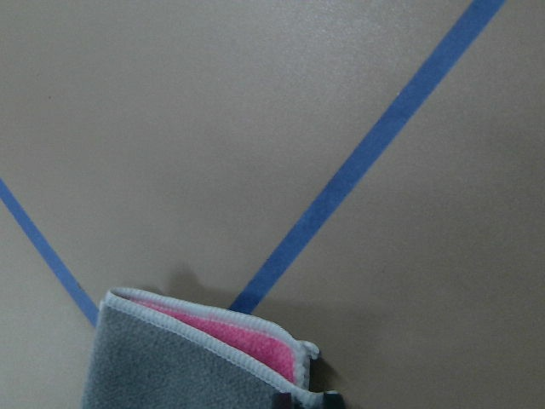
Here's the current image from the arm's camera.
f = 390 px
Report the depth value at point (65, 60). Report lengths in metres. Answer: around 0.247 m
Along the viewing direction, how far away is point (9, 175)? Report lengths in metres. Answer: around 0.265 m
Distance between point (20, 374) and point (65, 60) please
Report lengths in metres. Answer: around 0.202 m
Does point (20, 374) appear closer to the camera than point (255, 99) in this picture? Answer yes or no. Answer: no
For this image, determine the depth of point (253, 212). Report lengths in metres. Answer: around 0.187 m
what is distance of point (305, 340) to the camera
Report lengths in metres. Answer: around 0.173 m
Length of the straight line joining point (21, 259) and point (305, 340)? Report lengths in metres. Answer: around 0.198 m
